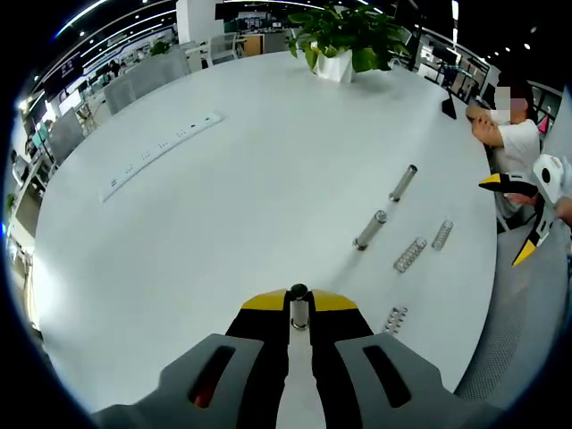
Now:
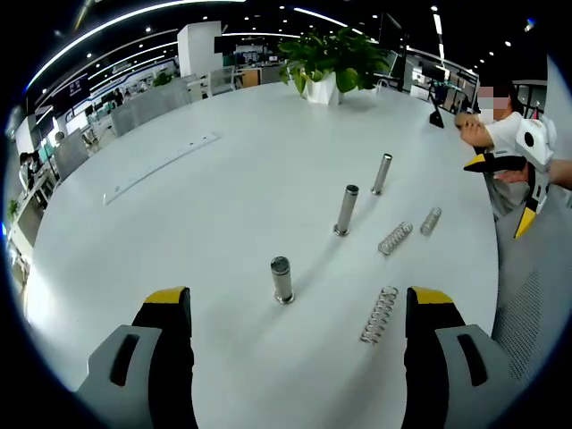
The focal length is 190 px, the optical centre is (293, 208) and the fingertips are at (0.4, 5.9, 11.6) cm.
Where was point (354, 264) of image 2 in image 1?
[371, 281]
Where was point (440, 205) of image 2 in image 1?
[451, 216]
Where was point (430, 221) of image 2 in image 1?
[442, 235]
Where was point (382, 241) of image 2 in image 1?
[398, 259]
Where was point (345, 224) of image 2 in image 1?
[365, 241]
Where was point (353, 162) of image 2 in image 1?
[369, 158]
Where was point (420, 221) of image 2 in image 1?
[433, 234]
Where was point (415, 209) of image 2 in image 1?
[428, 220]
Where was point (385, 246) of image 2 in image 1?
[401, 263]
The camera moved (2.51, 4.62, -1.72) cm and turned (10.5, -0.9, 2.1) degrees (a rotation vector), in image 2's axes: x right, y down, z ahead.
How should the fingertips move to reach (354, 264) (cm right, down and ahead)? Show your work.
Match in image 1: (371, 281)
Lens distortion: too large to triangulate
Depth by eye: about 17.1 cm
Right of the camera: about 5.9 cm
Down from the camera: about 5.3 cm
From the fingertips = (right, down, depth) - fingertips = (5.9, 5.3, 17.1) - (0.4, 5.9, 11.6) = (5.5, -0.6, 5.5) cm
Is that point where the fingertips would close? no
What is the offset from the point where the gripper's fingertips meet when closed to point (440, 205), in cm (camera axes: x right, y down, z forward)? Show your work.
Match in image 1: (451, 216)
Lens distortion: noticeable, but triangulation still works here
Corrected for the turn = (451, 216) rotated by (-10.5, 0.9, -2.1) degrees = (461, 246)
Disparity in y = 246 - 205 = 41 px
Pixels from centre = 246 - 208 = 38 px
Depth = (focal length * move down - pixels from centre * move ahead) / disparity = (190 * 4.62 - 38 * (-1.72)) / 41 = (877.8 - (-65.36)) / 41 = 943.16 / 41 = 23.0 cm
Right of the camera: about 22.8 cm
Down from the camera: about -0.6 cm
From the fingertips = (right, down, depth) - fingertips = (22.8, -0.6, 23.0) - (0.4, 5.9, 11.6) = (22.4, -6.5, 11.4) cm
Is that point where the fingertips would close? no
